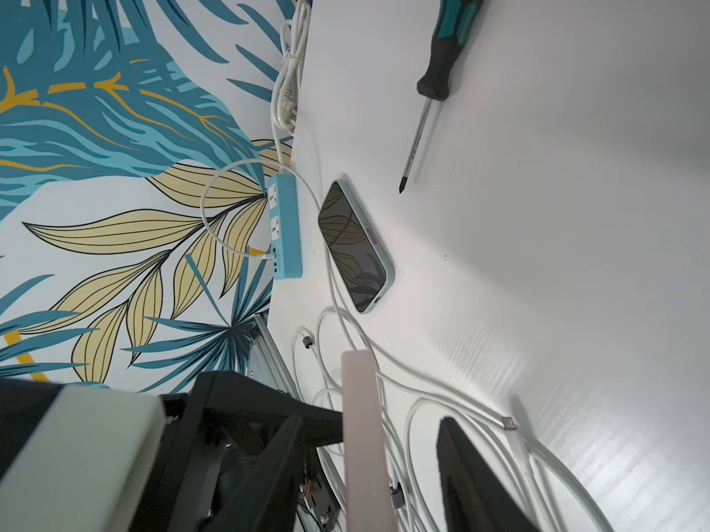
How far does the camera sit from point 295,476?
88 mm

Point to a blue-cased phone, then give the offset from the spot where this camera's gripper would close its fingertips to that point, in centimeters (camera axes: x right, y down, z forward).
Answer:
(355, 248), offset (-0.4, -6.9, 24.7)

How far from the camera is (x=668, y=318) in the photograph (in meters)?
0.142

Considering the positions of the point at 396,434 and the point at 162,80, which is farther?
the point at 162,80

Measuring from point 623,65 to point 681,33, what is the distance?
22 millimetres

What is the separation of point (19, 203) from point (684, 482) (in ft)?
2.285

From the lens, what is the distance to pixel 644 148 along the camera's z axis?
0.145 m

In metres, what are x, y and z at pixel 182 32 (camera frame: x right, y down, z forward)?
(-0.242, -0.307, 0.428)

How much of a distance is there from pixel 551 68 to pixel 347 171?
232mm

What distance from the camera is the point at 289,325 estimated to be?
0.541m

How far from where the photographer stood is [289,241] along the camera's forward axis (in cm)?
48.2

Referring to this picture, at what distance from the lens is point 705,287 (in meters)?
0.131

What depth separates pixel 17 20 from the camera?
0.354 meters

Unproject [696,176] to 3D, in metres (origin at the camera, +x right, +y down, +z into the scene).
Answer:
(0.160, -0.039, 0.131)

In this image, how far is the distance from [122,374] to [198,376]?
596 millimetres

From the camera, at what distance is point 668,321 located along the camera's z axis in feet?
0.465

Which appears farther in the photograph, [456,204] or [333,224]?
[333,224]

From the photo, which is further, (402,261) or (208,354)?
(208,354)

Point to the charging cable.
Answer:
(520,453)
